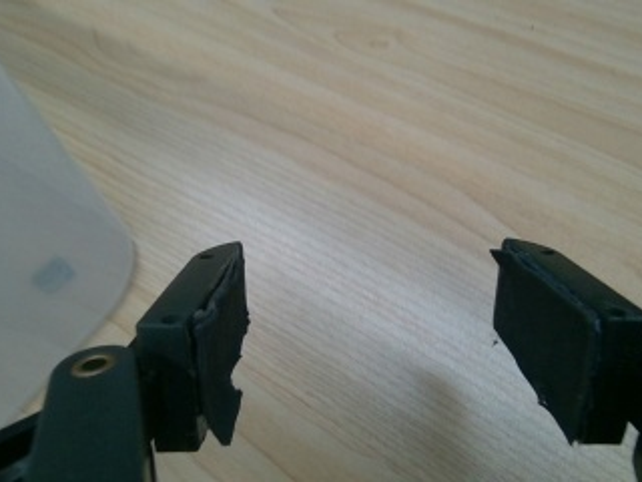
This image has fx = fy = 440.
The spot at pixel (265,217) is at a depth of 159 mm.
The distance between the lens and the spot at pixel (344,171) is 168 mm.
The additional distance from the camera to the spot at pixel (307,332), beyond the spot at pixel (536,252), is 48 mm.
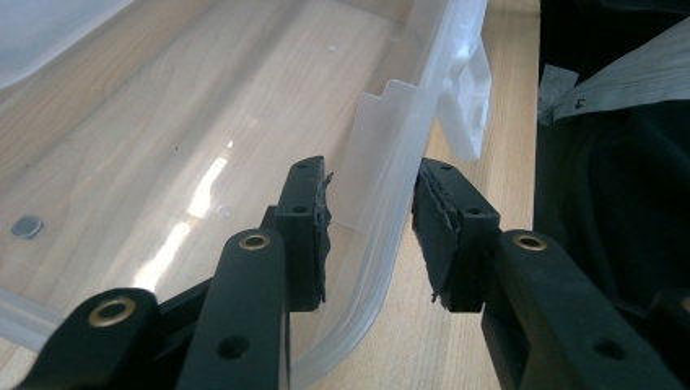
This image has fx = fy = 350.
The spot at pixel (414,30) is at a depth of 313 mm.
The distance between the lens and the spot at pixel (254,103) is 234 mm.
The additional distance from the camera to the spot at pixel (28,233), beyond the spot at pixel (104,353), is 117 mm.
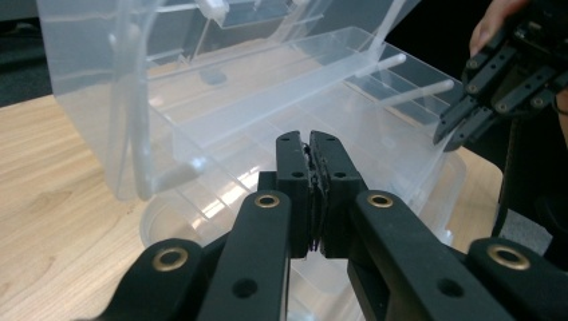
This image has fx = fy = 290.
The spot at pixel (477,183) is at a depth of 485 mm.
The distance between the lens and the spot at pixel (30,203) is 297 mm.
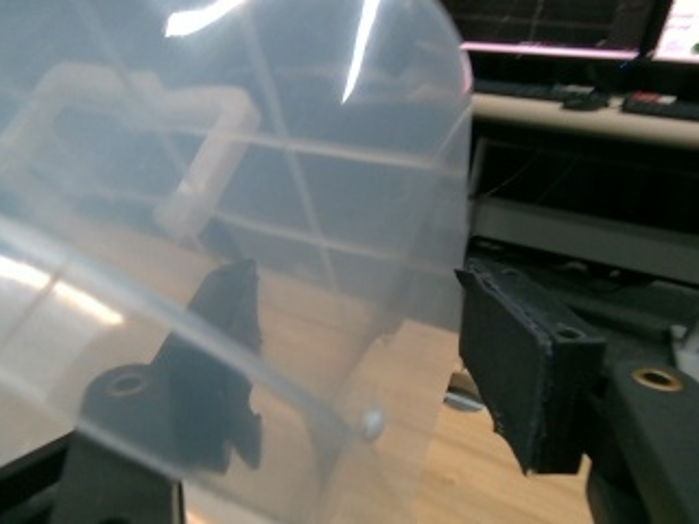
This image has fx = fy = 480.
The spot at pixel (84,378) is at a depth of 59 mm.
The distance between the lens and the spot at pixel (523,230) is 1661 mm.
